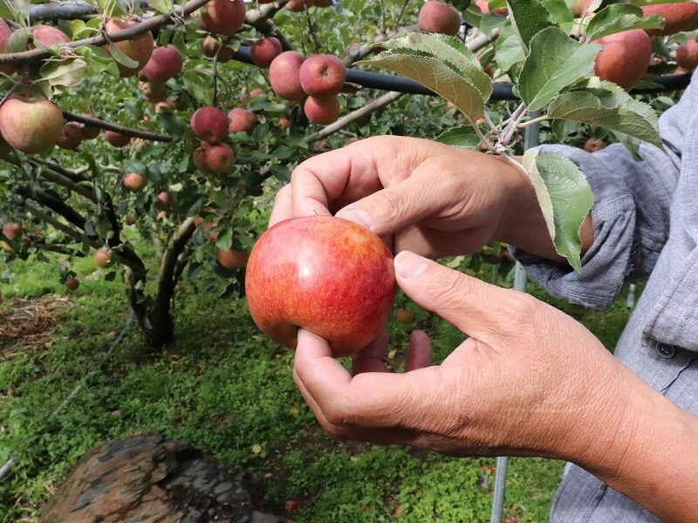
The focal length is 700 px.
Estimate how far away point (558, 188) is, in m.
0.350
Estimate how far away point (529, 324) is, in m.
0.337
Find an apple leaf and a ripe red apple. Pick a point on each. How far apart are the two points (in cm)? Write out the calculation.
Apple leaf: at (439, 68), depth ~ 33.8 cm
Ripe red apple: at (320, 282), depth ~ 37.1 cm
Difference in the image plane ~ 12.0 cm
Depth difference = 37.1 - 33.8 = 3.3 cm
Distance = sqrt(difference in the image plane**2 + depth difference**2) = sqrt(12.0**2 + 3.3**2) = 12.4 cm
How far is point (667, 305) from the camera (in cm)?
37.9
